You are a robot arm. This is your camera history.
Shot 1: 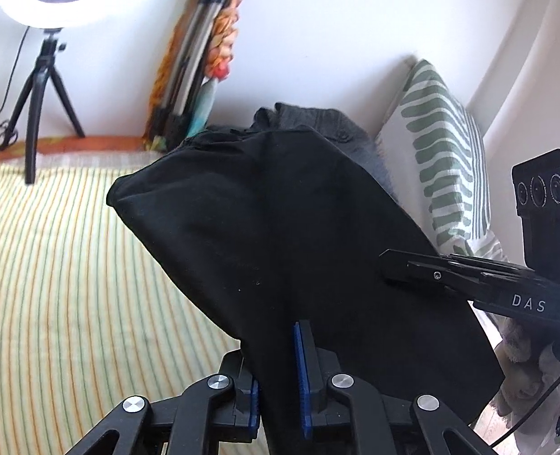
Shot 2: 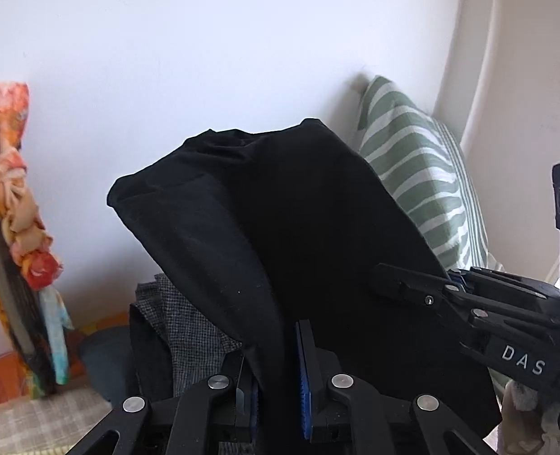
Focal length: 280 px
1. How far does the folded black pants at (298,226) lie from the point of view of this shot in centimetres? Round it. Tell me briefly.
Depth: 16 cm.
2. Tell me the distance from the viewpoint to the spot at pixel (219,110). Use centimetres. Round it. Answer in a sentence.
The spot at pixel (219,110) sits about 33 cm away.
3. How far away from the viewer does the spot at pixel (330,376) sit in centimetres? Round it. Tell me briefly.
Somewhere near 8 cm.
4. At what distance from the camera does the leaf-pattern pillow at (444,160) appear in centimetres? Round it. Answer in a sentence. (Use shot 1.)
It's roughly 60 cm from the lens.
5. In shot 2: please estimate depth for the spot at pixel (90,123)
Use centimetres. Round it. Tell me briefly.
Roughly 23 cm.
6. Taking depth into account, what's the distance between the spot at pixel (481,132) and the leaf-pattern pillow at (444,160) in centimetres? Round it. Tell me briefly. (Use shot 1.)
Somewhere around 58 cm.
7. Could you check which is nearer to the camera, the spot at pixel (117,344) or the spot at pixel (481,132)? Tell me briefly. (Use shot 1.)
the spot at pixel (117,344)
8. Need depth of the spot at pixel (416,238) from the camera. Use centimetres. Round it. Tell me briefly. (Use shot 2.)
About 15 cm.
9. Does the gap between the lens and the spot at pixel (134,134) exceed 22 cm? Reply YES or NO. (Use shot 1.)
YES.
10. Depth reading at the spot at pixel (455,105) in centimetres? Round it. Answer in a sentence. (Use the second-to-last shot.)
The spot at pixel (455,105) sits about 66 cm away.
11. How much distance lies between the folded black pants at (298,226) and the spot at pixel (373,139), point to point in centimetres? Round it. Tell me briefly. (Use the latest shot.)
approx 40 cm
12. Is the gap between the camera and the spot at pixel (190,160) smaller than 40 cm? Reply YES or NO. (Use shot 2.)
YES.
